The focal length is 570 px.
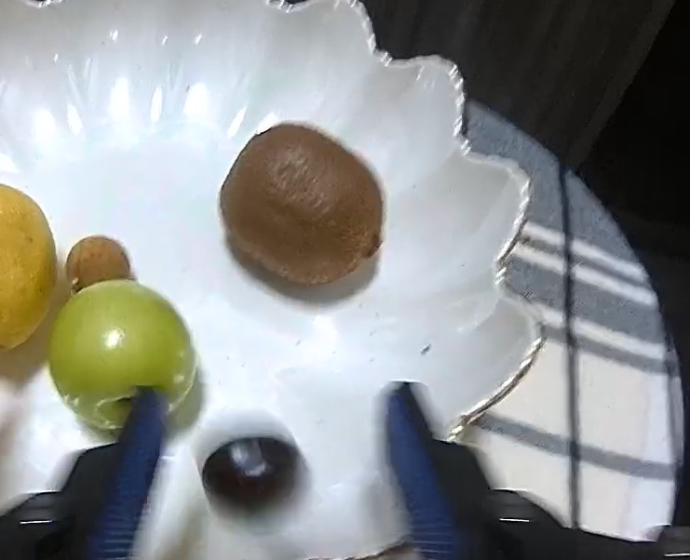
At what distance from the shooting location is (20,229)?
163 millimetres

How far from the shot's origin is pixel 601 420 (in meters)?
0.230

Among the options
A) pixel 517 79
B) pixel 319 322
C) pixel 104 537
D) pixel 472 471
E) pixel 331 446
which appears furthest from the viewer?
pixel 517 79

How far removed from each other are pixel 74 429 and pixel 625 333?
9.66 inches

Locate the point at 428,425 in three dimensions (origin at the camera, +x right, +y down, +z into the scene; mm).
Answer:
(17, 29, 112)

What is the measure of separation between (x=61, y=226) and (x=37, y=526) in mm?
181

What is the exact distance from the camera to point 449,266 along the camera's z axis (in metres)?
0.209

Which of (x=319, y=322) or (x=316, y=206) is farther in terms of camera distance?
(x=319, y=322)

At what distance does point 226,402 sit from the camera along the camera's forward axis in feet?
0.647

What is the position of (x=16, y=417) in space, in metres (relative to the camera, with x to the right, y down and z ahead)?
(-0.114, 0.051, 0.175)

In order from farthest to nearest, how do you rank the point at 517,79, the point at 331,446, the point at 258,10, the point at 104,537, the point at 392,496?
the point at 517,79, the point at 258,10, the point at 331,446, the point at 392,496, the point at 104,537

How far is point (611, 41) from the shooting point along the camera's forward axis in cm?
64.7

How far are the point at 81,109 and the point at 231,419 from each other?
6.47 inches

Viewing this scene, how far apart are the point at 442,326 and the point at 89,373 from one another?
0.386ft

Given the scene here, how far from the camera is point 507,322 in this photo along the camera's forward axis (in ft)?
0.562

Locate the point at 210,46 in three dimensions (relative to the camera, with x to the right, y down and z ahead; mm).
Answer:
(-62, -111, 251)

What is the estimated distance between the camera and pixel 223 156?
0.843 ft

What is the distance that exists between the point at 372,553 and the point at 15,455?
0.126 m

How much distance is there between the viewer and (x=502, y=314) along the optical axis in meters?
0.176

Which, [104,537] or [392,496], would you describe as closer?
[104,537]

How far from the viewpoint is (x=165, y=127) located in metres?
0.256

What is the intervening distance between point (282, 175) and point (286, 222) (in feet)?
0.055

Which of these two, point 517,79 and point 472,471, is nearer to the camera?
point 472,471
